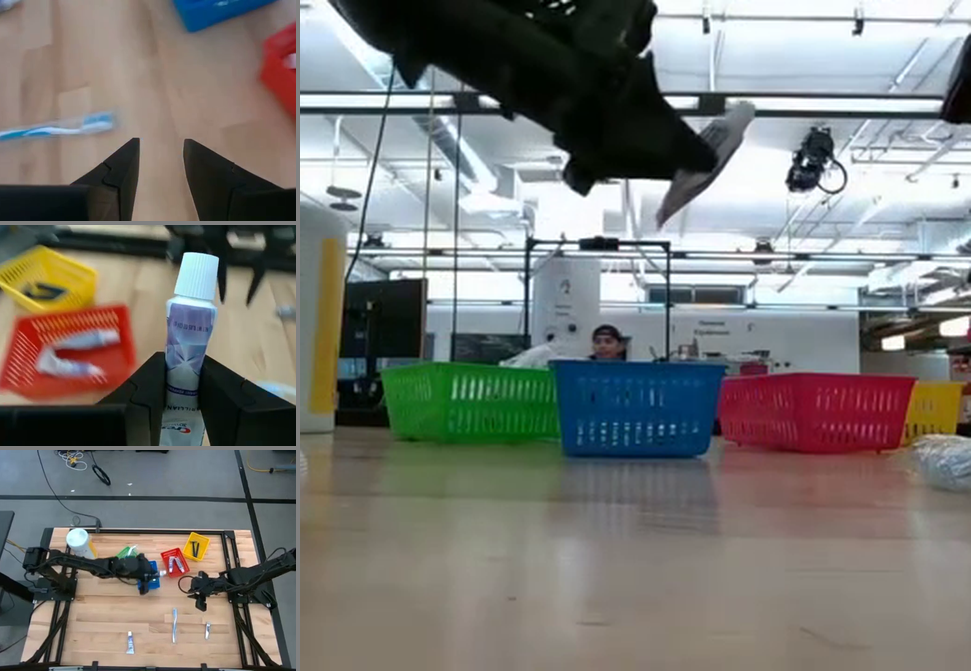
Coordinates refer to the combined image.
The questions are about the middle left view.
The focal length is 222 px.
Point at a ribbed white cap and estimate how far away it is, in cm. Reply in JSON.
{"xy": [197, 276], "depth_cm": 8.5}
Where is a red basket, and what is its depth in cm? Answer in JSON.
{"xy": [69, 352], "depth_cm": 32.2}
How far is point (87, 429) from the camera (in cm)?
3.6
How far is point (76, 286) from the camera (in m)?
0.418
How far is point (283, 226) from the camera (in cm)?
22.6
